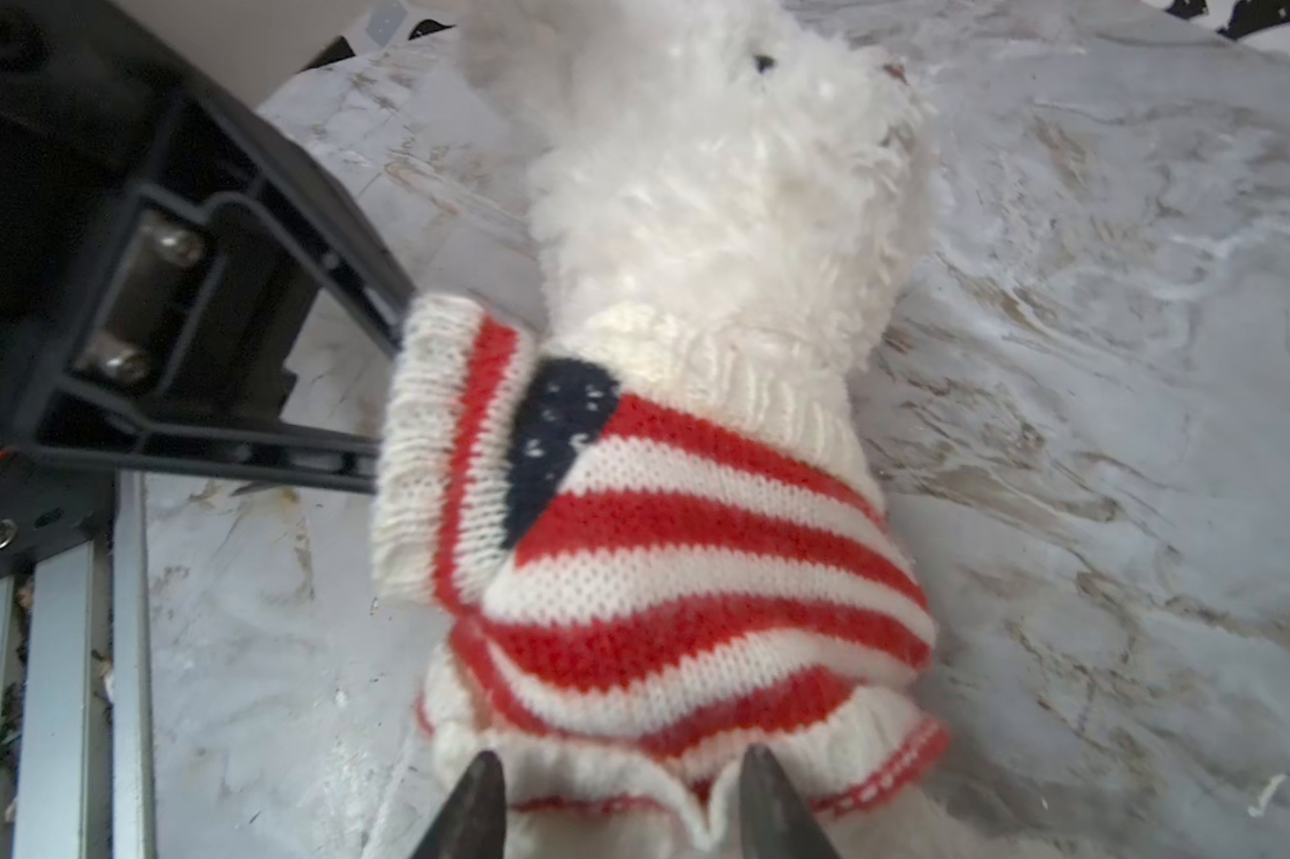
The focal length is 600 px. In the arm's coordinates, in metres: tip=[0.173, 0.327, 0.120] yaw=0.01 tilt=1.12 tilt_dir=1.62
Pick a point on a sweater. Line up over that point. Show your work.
Sweater: at (687, 559)
Going straight down, the gripper lands at: (617, 782)
Offset right in the picture ≈ 0.013 m
Offset up in the picture ≈ 0.031 m
Picture right, in the arm's axes = (cos(yaw), sin(yaw)) = (cos(0.01), sin(0.01)) = (1.000, 0.010)
Picture up, in the arm's axes = (-sin(yaw), cos(yaw)) = (-0.010, 1.000)
Move = offset right * picture right + offset up * picture up = 0.013 * (1.000, 0.010) + 0.031 * (-0.010, 1.000) = (0.013, 0.031) m
Goal = tip + move = (0.173, 0.327) + (0.013, 0.031) = (0.186, 0.358) m
Distance to move = sqrt(0.013^2 + 0.031^2) = 0.034 m
Lined up to begin with (within 0.02 m)? 0.034 >= 0.02, so no
